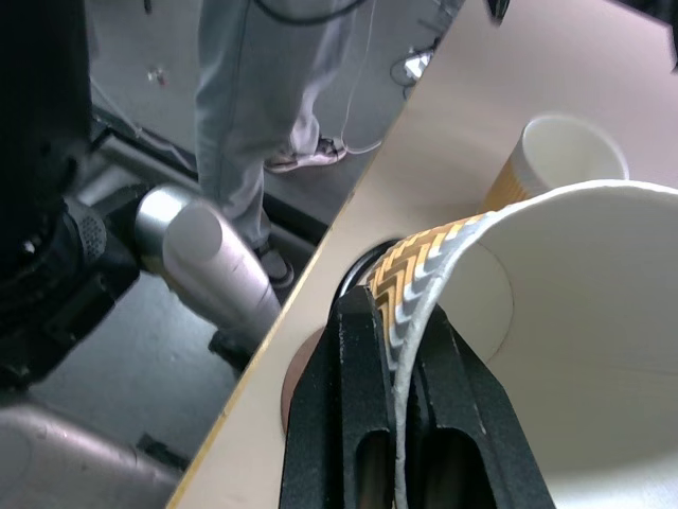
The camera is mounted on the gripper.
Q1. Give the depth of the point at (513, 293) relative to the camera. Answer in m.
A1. Around 0.136 metres

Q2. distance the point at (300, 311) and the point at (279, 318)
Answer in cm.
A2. Around 1.4 centimetres

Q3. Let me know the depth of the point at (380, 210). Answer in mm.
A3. Around 317 millimetres

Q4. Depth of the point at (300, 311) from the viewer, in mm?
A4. Around 272 millimetres

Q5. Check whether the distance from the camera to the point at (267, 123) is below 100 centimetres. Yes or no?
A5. Yes

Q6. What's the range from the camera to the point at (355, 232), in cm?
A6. Around 30.5 centimetres

